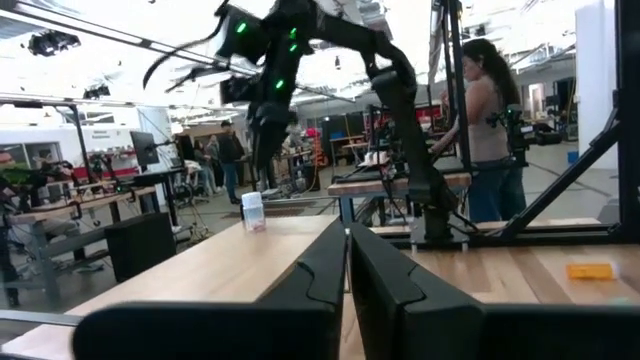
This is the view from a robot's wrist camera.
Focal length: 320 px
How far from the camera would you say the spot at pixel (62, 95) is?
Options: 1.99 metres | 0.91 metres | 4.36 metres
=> 4.36 metres
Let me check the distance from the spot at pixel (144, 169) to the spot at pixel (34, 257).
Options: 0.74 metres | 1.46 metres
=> 1.46 metres
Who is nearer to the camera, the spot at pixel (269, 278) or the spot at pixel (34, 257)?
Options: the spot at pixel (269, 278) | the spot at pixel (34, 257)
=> the spot at pixel (269, 278)
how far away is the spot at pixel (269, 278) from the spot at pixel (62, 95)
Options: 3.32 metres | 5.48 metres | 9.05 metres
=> 5.48 metres
